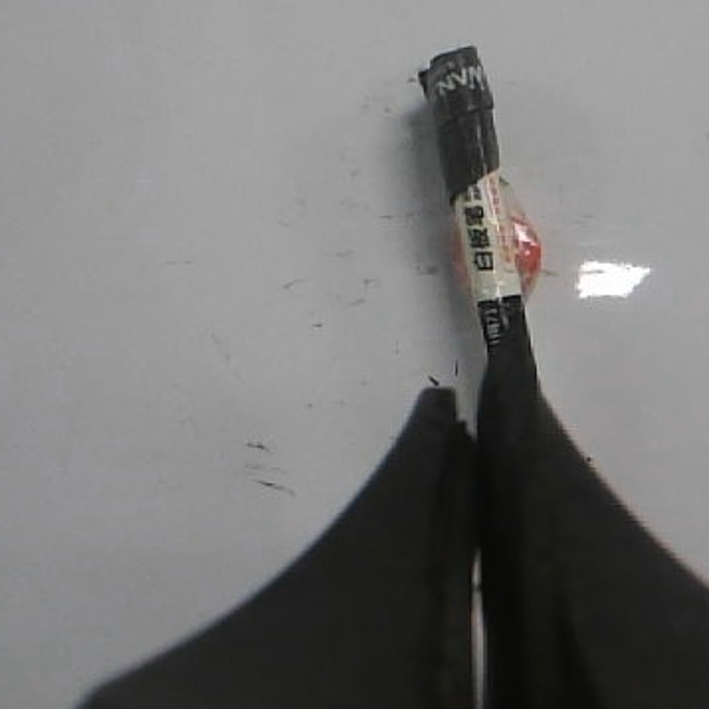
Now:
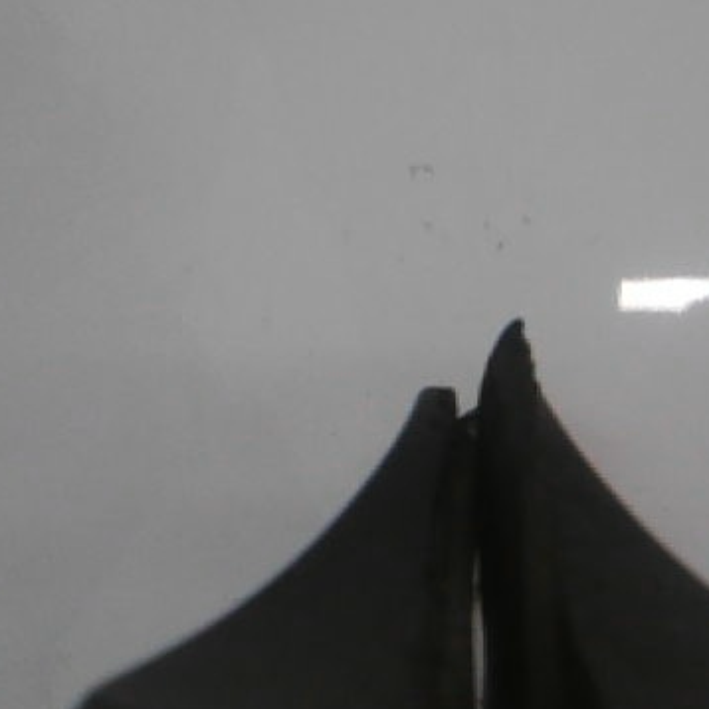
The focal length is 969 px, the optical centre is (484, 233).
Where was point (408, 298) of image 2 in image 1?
out of view
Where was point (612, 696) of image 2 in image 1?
on the gripper
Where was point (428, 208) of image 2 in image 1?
out of view
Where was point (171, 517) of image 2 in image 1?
[118, 165]
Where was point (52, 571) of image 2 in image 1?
out of view
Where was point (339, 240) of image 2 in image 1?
out of view
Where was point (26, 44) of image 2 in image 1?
out of view
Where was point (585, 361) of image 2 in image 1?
[577, 26]
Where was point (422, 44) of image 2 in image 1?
out of view
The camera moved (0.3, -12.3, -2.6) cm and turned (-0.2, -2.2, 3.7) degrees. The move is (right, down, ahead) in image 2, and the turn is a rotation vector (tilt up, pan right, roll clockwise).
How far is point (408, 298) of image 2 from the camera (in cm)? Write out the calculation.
Match in image 1: out of view, so can't triangulate
Estimated depth ≈ 36.9 cm
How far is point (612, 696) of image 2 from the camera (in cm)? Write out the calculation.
Match in image 1: it moves with the camera, so can't triangulate
Estimated depth ≈ 6.0 cm
